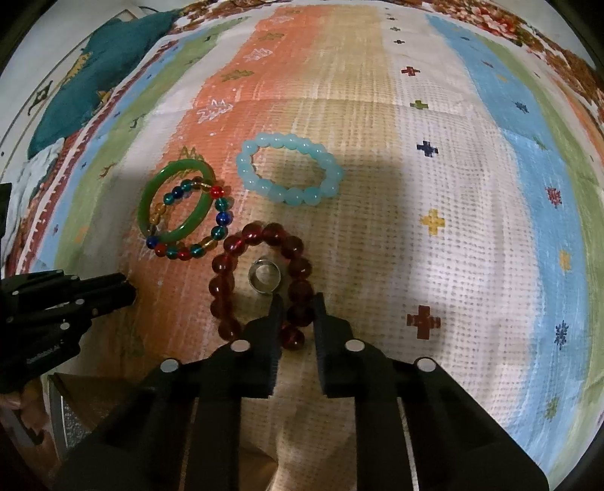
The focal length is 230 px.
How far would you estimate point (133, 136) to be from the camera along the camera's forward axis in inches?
8.23

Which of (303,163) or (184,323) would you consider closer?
(184,323)

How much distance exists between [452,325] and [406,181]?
0.090 meters

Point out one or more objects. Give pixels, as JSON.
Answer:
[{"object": "red bracelet", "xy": [261, 280]}]

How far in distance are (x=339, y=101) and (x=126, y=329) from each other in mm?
249

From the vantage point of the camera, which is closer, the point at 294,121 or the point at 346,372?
the point at 346,372

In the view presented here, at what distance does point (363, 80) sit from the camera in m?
0.171

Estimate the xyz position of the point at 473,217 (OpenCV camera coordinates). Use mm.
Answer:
(108, -19, 115)

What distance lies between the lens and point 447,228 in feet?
0.383

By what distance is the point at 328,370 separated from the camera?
7.0 cm

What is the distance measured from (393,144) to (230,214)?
4.74 inches

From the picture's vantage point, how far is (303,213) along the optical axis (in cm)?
13.6

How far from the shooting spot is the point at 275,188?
14.4 cm

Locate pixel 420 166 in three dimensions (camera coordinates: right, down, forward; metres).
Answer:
(0.079, -0.054, 0.132)

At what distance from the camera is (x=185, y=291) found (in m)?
0.133

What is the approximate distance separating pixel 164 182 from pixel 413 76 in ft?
0.843

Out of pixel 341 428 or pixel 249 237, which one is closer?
pixel 341 428

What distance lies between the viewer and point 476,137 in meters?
0.131
